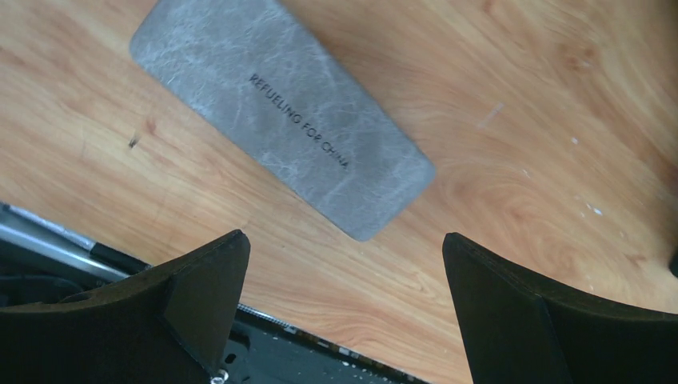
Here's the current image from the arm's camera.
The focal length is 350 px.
How far away from the viewer does the spot at column 157, row 363 sit? Use a full sentence. The depth of the spot at column 157, row 363 is 8.1 centimeters.
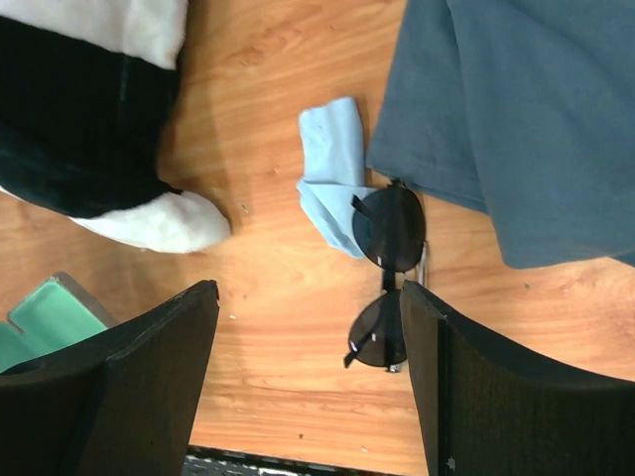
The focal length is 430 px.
How far away from the viewer does the spot at column 164, row 448 sit? Use a full sentence. The depth of the spot at column 164, row 448 is 10.1 centimeters.
